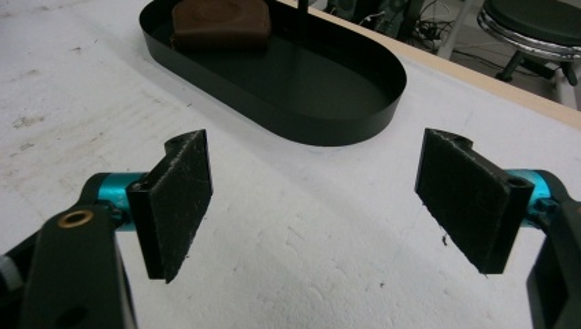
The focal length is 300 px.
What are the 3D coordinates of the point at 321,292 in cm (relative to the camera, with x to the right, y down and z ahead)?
(1.8, 7.3, 16.9)

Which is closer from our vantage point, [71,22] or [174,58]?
[174,58]

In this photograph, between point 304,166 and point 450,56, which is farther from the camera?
point 450,56

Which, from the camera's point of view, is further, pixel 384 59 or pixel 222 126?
pixel 384 59

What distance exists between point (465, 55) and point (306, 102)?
1.78 meters

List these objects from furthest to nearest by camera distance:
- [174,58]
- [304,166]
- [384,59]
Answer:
1. [384,59]
2. [174,58]
3. [304,166]

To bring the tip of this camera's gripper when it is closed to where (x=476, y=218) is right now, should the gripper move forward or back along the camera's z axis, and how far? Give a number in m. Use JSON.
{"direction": "back", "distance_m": 0.032}

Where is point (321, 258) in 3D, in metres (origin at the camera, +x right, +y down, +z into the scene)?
(0.019, 0.058, 0.182)

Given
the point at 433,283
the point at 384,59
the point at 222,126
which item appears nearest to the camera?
the point at 433,283

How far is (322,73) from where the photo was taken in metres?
0.32

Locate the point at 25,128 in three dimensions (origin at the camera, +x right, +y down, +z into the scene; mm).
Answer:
(-212, -29, 236)

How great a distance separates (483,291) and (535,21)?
2.920ft

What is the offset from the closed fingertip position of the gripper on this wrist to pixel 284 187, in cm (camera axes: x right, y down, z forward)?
(-1.3, 1.0, 10.3)

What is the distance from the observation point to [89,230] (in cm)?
6.3

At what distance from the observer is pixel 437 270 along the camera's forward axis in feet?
0.60

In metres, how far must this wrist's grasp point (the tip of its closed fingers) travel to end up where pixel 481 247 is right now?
0.06

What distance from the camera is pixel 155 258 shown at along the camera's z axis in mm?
75

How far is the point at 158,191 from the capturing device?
7.3cm

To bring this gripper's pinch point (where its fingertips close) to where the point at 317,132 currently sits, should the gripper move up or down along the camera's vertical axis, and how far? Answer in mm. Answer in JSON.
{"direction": "up", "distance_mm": 32}

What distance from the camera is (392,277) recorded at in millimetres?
177

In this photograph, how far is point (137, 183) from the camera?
0.08 meters

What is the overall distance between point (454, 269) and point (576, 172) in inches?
6.39

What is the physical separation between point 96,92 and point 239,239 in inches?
8.00

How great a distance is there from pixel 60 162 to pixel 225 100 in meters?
0.13

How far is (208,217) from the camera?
0.20 metres

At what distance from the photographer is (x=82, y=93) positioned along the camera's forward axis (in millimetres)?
269

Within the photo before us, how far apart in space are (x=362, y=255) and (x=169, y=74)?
24.8cm
